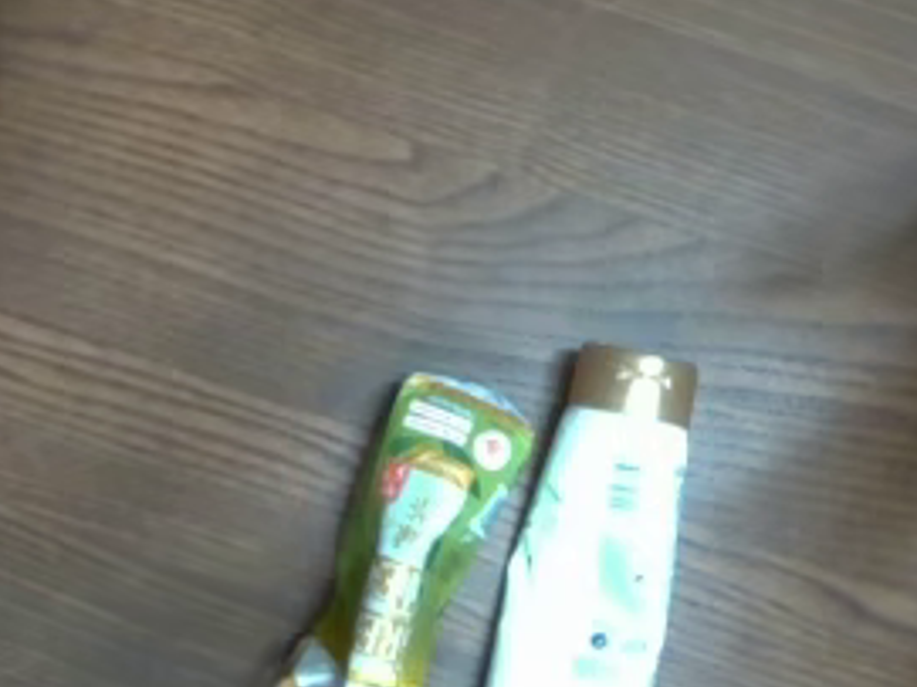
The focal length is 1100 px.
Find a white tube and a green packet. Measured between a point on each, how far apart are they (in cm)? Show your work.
White tube: pixel (583, 617), depth ≈ 40.7 cm
Green packet: pixel (455, 448), depth ≈ 39.9 cm
Difference in the image plane ≈ 8.0 cm
Depth difference = 40.7 - 39.9 = 0.8 cm
Straight-line distance = sqrt(difference in the image plane^2 + depth difference^2) = sqrt(8.0^2 + 0.8^2) = 8.0 cm
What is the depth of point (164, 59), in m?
0.468
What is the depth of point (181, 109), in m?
0.465
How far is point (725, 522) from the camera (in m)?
0.454
